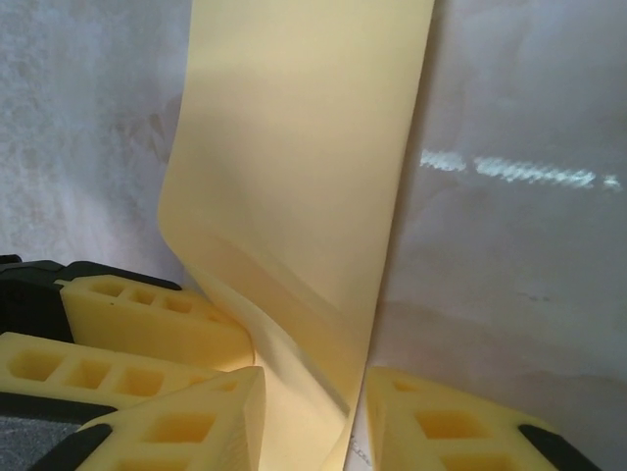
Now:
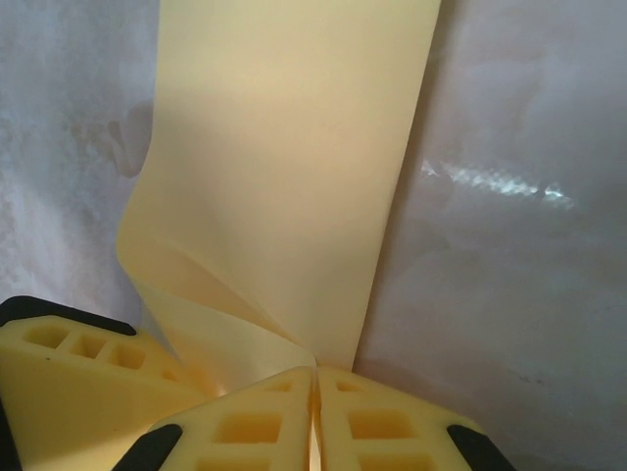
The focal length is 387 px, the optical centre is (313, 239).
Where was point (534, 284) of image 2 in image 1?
[536, 207]
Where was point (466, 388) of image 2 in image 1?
[481, 314]
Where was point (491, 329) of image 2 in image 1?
[500, 255]
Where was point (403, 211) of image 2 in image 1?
[415, 157]
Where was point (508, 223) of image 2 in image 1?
[510, 154]
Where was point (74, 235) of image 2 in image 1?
[121, 225]
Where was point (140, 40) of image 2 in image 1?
[176, 37]
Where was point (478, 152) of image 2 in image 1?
[479, 94]
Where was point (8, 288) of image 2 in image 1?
hidden
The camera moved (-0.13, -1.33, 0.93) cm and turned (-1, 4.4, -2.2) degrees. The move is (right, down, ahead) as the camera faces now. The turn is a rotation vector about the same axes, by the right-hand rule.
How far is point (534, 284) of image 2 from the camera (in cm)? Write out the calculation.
In image 1: (536, 207)
Lens distortion: small
Corrected for the turn = (536, 207) rotated by (1, -4.4, 2.2) degrees = (499, 209)
Shift in y = 209 - 284 = -75 px
Pixels from centre = 209 - 239 = -30 px
Depth = (focal length × move down - pixels from centre × move ahead) / shift = (387 × (-1.33) - (-30) × 0.93) / (-75) = (-514.71 - (-27.9)) / (-75) = -486.81 / (-75) = 6.5 cm
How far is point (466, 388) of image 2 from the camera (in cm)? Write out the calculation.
In image 1: (481, 314)
Lens distortion: small
Corrected for the turn = (481, 314) rotated by (1, -4.4, 2.2) degrees = (444, 311)
Shift in y = 311 - 388 = -77 px
Pixels from centre = 311 - 239 = 72 px
Depth = (focal length × move down - pixels from centre × move ahead) / shift = (387 × (-1.33) - 72 × 0.93) / (-77) = (-514.71 - 66.96) / (-77) = -581.67 / (-77) = 7.6 cm
